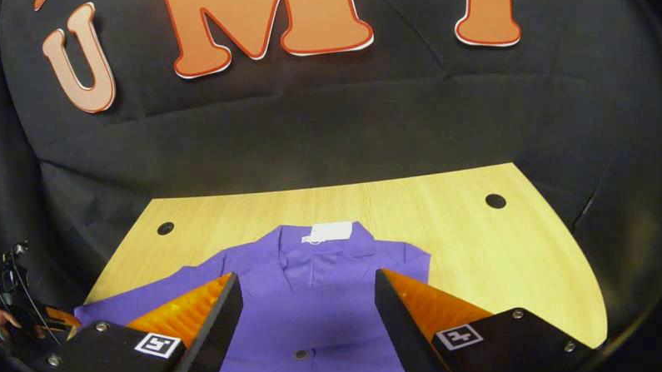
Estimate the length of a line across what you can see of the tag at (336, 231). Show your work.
Real size ~ 8.9 cm
Edges: (309, 234), (351, 230)
Size in pixels = sqrt((351 - 309)**2 + (234 - 230)**2) = 42 px
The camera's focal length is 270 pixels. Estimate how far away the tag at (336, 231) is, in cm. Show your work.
Distance = focal length * real size / size in pixels = 270 * 8.9 / 42 = 57.2 cm
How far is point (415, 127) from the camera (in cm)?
53.1
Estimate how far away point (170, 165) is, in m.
0.651
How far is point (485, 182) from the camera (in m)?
0.579
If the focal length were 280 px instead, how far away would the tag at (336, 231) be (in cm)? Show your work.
Distance = focal length * real size / size in pixels = 280 * 8.9 / 42 = 59.3 cm
